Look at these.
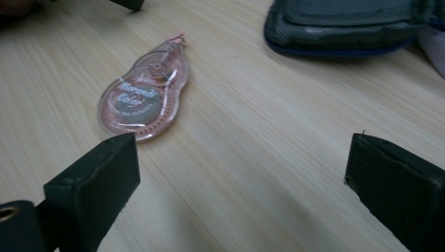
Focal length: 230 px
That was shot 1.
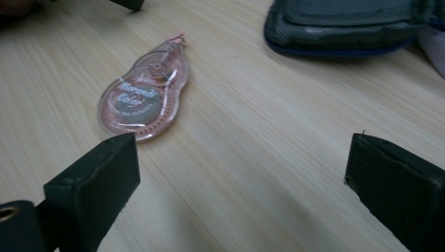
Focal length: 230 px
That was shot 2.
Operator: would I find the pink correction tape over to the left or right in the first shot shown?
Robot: left
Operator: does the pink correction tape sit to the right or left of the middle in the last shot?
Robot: left
